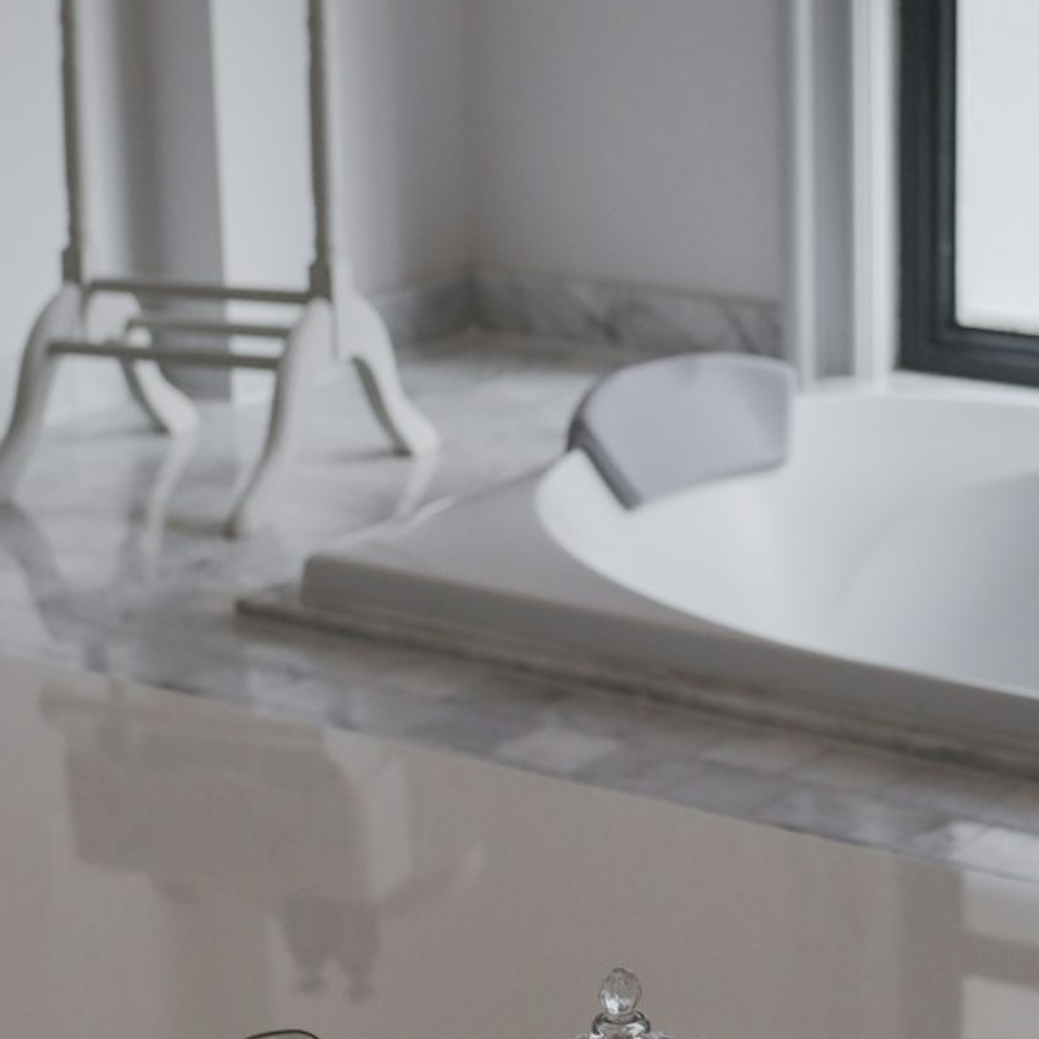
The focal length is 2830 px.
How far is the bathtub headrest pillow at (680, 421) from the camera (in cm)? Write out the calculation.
Edge pixels: (566, 449), (795, 382)
Real size ≈ 31.6 cm
Size in pixels = √((795 - 566)² + (449 - 382)²) = 239 px
Distance = focal length · real size / size in pixels = 2830 · 31.6 / 239 = 374.2 cm
